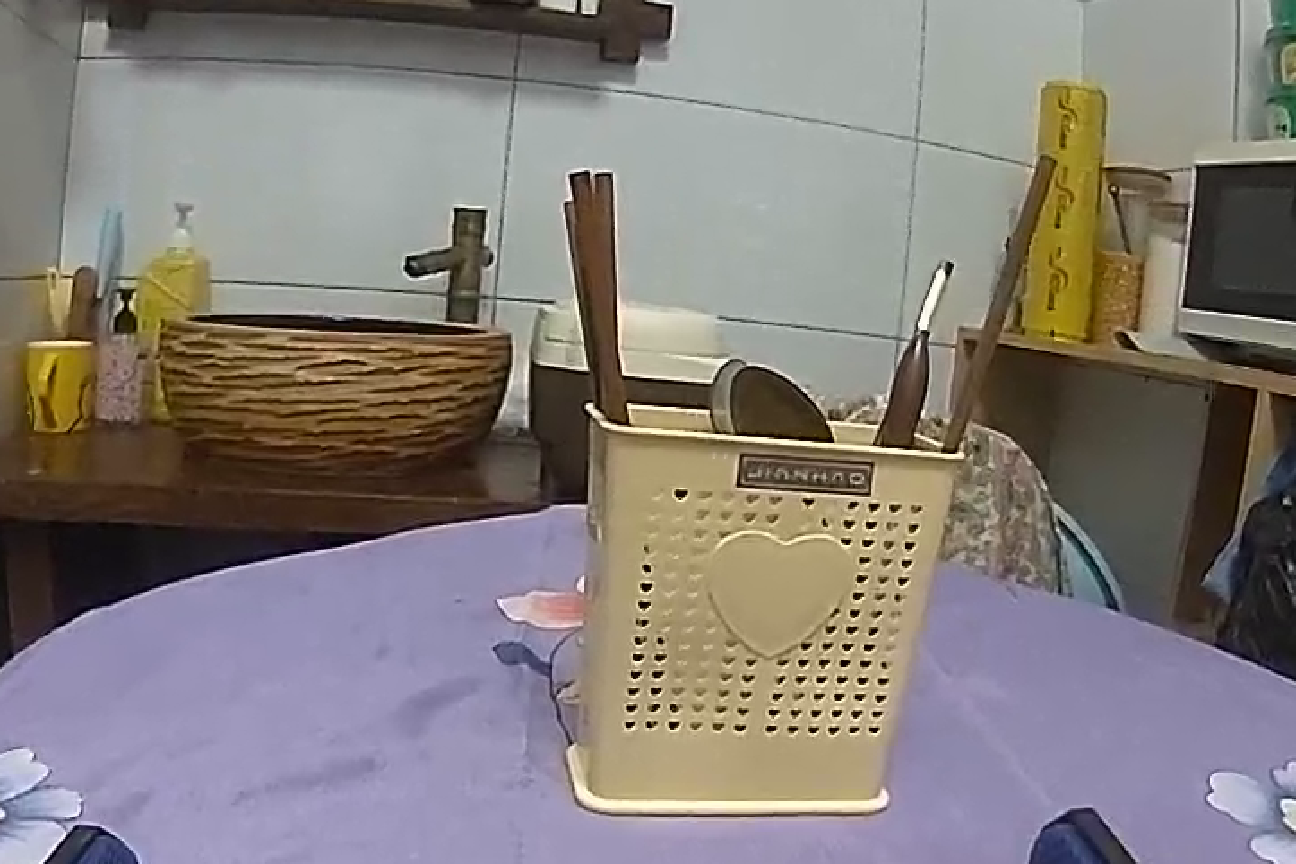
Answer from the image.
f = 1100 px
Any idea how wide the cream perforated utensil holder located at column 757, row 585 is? About 0.132m, judging by the image.
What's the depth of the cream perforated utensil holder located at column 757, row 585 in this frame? The depth is 0.406m.
